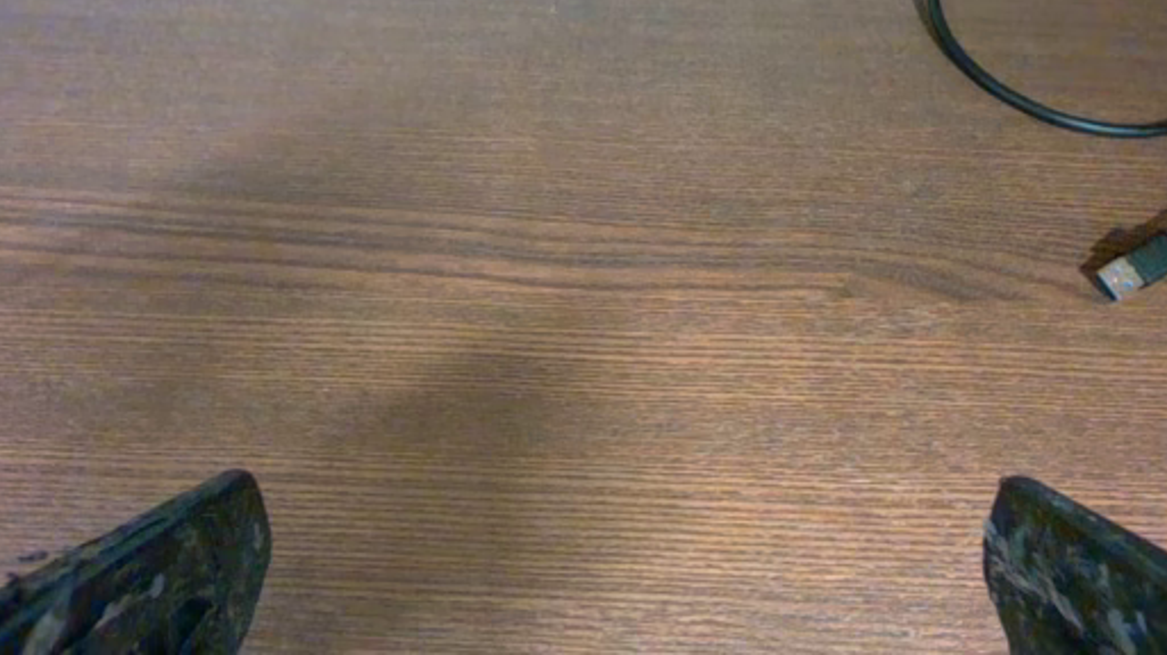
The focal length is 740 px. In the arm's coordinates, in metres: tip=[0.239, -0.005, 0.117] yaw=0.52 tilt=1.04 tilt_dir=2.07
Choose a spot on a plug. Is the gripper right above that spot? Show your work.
Plug: pixel (1154, 258)
Spot straight below the gripper: (616, 646)
Gap right in the image ≈ 0.196 m
Gap up in the image ≈ 0.126 m
Image right, in the arm's axes = (cos(yaw), sin(yaw)) = (cos(0.52), sin(0.52)) = (0.868, 0.497)
Image up, in the arm's axes = (-sin(yaw), cos(yaw)) = (-0.497, 0.868)
Move = gap right × image right + gap up × image up = 0.196 × (0.868, 0.497) + 0.126 × (-0.497, 0.868) = (0.108, 0.207) m
Target = tip + move = (0.239, -0.005) + (0.108, 0.207) = (0.347, 0.202) m
Length of the move = √(0.108² + 0.207²) = 0.233 m
Lined up (within 0.02 m)? 0.233 ≥ 0.02, so no
